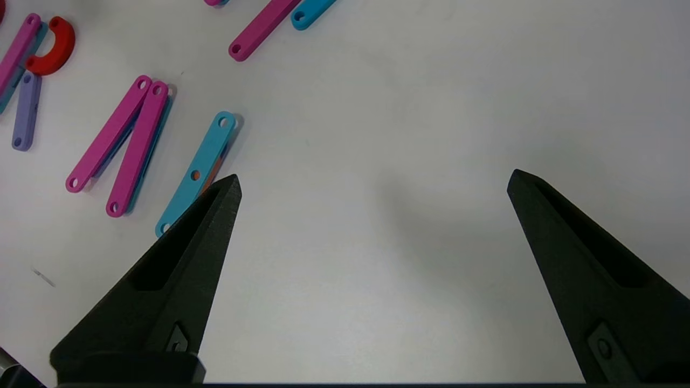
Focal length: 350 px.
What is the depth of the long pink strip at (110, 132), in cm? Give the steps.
Physical span ≈ 12.8 cm
Edges: (70, 191), (149, 77)
Span in the image = √((149 − 70)² + (191 − 77)²) = 139 px
Distance from the camera = focal length × physical span / span in the image = 350 × 12.8 / 139 = 32.2 cm
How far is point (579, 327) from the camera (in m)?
0.09
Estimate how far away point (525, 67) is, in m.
0.25
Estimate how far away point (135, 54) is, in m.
0.35
